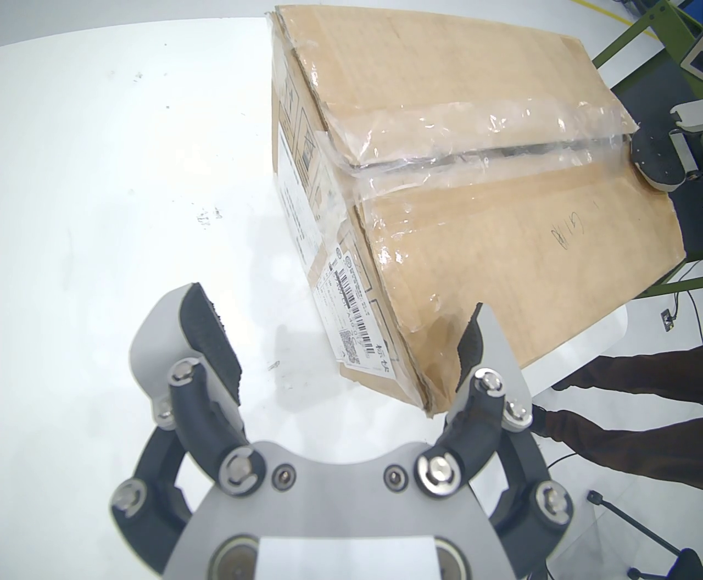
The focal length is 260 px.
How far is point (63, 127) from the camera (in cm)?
24.5
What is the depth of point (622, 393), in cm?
124.2
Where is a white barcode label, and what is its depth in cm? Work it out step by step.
Location: (350, 323)
Opposite edges: (326, 263), (369, 372)
Apparent size = sqrt((369 - 326)^2 + (372 - 263)^2) = 117 px
True size: about 8.3 cm
Depth = focal length * true size / apparent size = 260 * 8.3 / 117 = 18.4 cm
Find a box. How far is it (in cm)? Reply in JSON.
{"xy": [452, 163], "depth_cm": 14.5}
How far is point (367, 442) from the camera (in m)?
0.27
